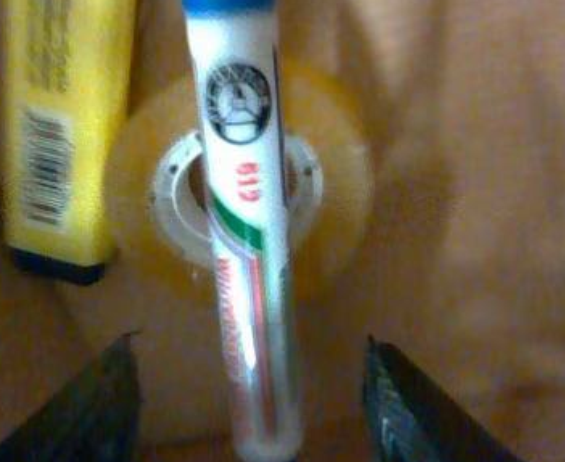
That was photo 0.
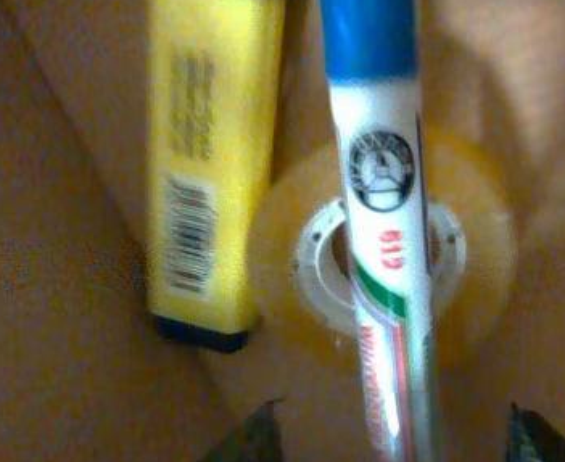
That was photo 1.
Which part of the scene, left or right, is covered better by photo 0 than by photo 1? right
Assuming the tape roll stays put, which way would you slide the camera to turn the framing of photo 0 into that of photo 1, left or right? left
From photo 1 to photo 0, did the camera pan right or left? right
